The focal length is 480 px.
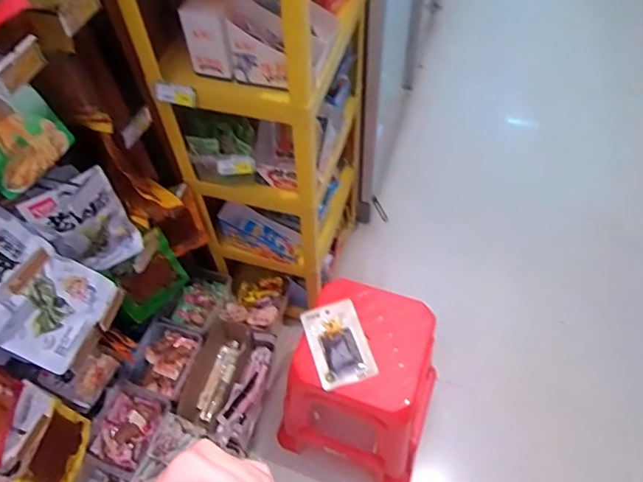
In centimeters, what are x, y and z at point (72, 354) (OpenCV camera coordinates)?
(-48.3, 22.0, 92.6)

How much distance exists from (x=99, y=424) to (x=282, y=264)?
0.652m

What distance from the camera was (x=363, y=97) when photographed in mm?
1440

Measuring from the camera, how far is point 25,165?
83.2 cm

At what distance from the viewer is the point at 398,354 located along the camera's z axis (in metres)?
1.096

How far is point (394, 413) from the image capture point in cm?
105.8

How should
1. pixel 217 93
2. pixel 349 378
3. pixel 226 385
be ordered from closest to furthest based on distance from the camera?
pixel 217 93
pixel 349 378
pixel 226 385

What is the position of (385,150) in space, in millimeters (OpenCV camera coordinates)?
(292, -415, 2234)

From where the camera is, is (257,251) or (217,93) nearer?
(217,93)

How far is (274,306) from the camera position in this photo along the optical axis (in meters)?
1.499

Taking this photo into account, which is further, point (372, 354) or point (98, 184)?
point (372, 354)

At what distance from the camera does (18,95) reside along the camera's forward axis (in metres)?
0.787

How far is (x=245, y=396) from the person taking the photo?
4.553ft

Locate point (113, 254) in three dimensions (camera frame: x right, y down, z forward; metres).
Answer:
(-0.471, 0.031, 1.081)

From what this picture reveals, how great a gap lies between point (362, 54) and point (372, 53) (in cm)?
5.3

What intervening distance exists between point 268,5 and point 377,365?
798mm

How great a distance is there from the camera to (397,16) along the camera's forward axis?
1872mm

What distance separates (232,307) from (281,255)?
0.231 meters

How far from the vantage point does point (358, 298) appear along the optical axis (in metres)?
1.180

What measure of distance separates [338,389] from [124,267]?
575 millimetres

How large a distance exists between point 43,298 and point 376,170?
5.290ft

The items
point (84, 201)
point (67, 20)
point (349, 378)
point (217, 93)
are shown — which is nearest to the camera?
point (67, 20)

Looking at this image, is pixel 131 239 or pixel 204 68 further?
pixel 131 239
